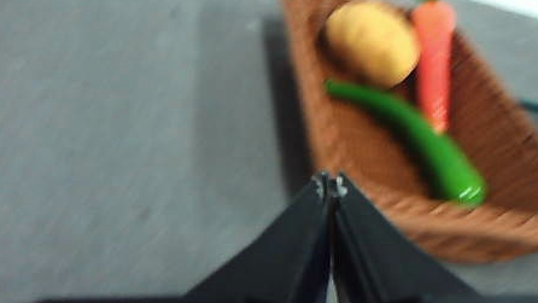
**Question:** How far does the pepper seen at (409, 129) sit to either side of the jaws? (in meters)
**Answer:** It's 0.059 m right.

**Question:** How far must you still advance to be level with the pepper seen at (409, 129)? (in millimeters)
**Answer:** Approximately 275 mm.

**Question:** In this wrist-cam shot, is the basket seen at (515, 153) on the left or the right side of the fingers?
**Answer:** Right, I think.

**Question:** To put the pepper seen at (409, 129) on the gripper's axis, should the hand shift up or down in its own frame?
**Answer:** Move down.

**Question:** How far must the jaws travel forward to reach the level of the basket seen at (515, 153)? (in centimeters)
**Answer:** Approx. 26.7 cm.

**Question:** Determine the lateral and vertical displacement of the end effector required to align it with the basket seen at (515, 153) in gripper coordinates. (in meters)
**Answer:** It's 0.139 m right and 0.128 m down.

